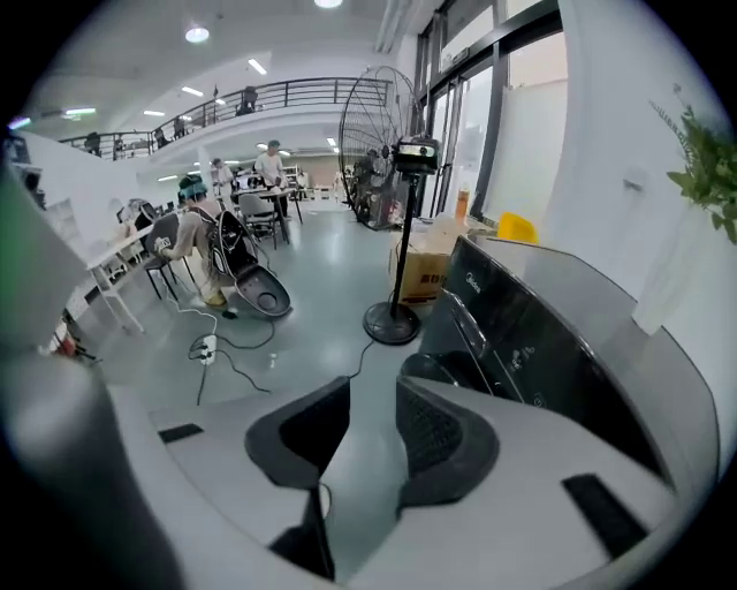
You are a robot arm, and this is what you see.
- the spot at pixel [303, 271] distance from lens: 1.80m
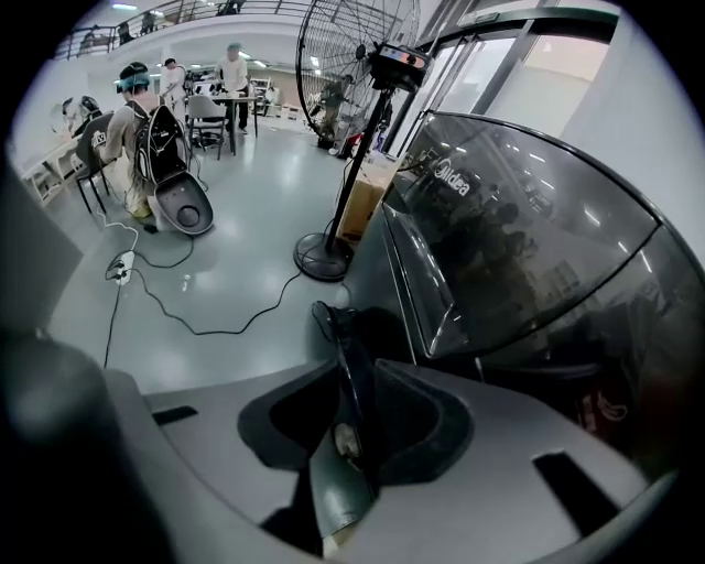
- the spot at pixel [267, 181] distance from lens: 1.43m
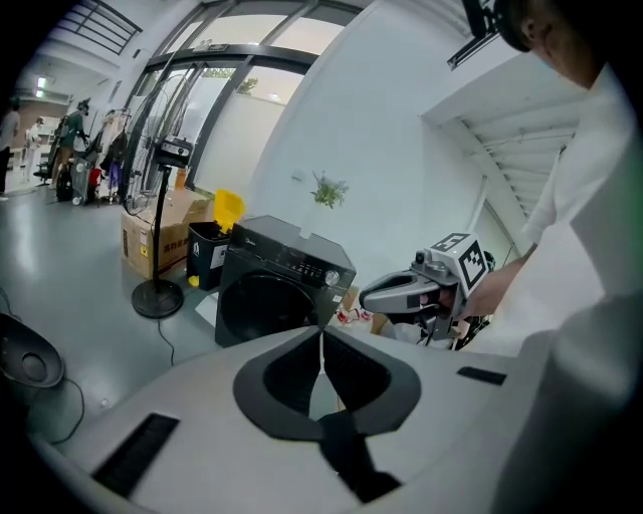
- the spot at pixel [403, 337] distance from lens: 1.29m
